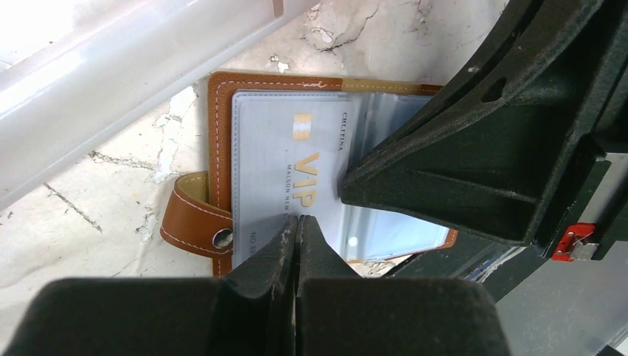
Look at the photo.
<question>The distance from the gripper fingertips to the white VIP credit card at (x=293, y=126) is what? Answer in centimeters.</question>
<answer>Distance from the claw tips to the white VIP credit card at (x=293, y=126) is estimated at 4.5 cm.</answer>
